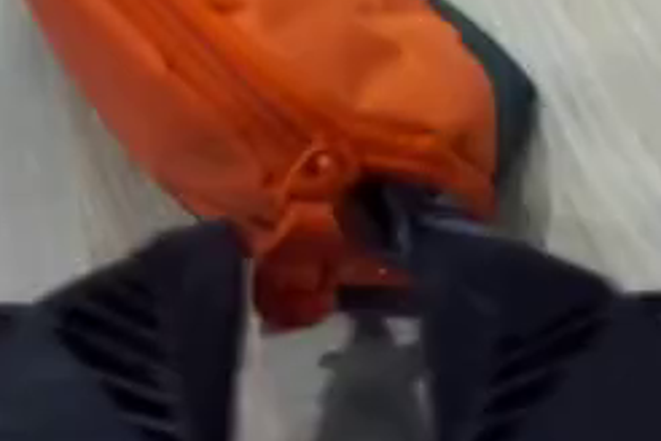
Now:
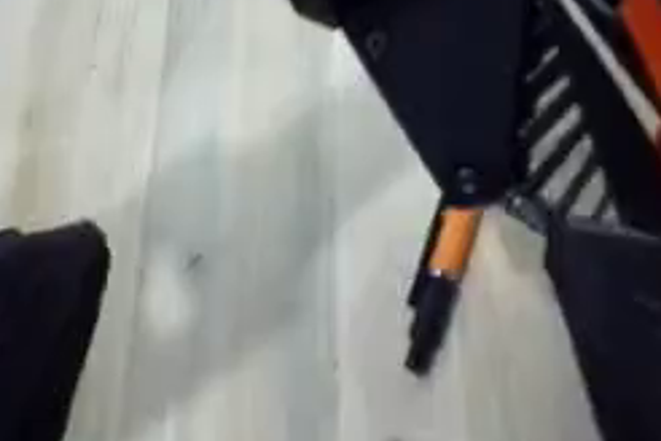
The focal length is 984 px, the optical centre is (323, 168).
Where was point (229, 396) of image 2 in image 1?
out of view
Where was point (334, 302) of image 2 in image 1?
out of view
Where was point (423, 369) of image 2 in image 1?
out of view
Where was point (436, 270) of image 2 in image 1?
out of view
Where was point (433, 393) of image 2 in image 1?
out of view
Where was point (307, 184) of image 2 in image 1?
out of view
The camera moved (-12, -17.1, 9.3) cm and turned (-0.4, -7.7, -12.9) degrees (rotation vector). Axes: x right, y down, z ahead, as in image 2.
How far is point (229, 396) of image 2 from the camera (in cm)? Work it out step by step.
Match in image 1: out of view, so can't triangulate
Depth by eye ≈ 35.4 cm
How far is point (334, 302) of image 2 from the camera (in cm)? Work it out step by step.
Match in image 1: out of view, so can't triangulate
Depth by eye ≈ 35.2 cm
